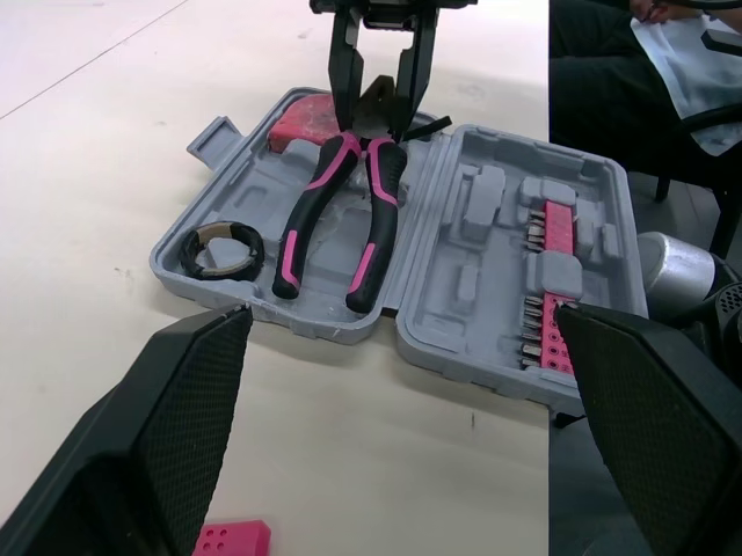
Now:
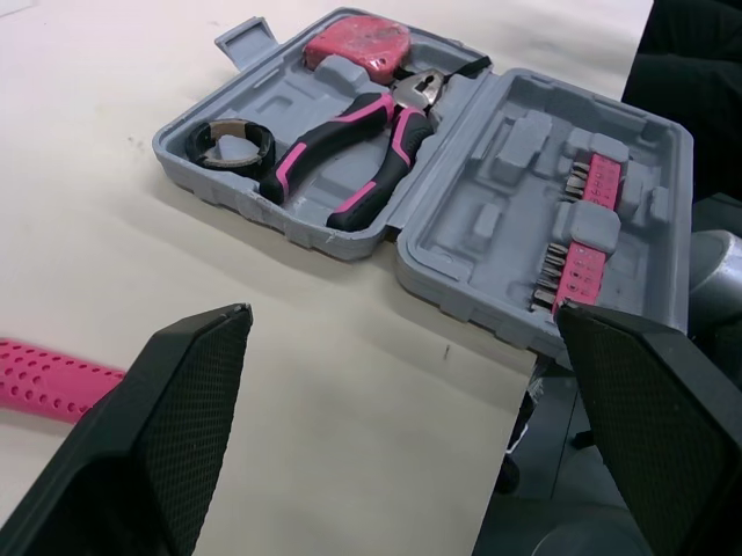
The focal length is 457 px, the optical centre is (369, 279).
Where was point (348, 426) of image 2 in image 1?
[386, 506]
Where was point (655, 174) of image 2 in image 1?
[600, 209]
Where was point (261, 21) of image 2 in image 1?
[225, 120]
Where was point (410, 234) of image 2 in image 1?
[406, 313]
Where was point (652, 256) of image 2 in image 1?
[613, 290]
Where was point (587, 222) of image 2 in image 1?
[554, 272]
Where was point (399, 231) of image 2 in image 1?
[396, 311]
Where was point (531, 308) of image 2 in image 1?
[523, 363]
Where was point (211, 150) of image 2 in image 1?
[202, 253]
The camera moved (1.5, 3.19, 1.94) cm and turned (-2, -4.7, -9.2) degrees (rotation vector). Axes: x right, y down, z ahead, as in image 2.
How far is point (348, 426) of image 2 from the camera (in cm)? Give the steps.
Match in image 1: (386, 506)
Lens distortion: small
With the camera's turn undone = (386, 506) rotated by (2, 4.7, 9.2) degrees = (388, 490)
Disparity in y = 490 - 426 = 64 px
Pixels from centre = 490 - 279 = 211 px
Depth = (focal length * move down - pixels from centre * move ahead) / disparity = (457 * 3.19 - 211 * 1.94) / 64 = (1457.83 - 409.34) / 64 = 1048.49 / 64 = 16.4 cm
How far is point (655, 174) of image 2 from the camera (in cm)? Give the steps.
Match in image 1: (600, 209)
Lens distortion: small
With the camera's turn undone = (600, 209) rotated by (2, 4.7, 9.2) degrees = (660, 232)
Disparity in y = 232 - 174 = 58 px
Pixels from centre = 232 - 279 = -47 px
Depth = (focal length * move down - pixels from centre * move ahead) / disparity = (457 * 3.19 - (-47) * 1.94) / 58 = (1457.83 - (-91.18)) / 58 = 1549.01 / 58 = 26.7 cm
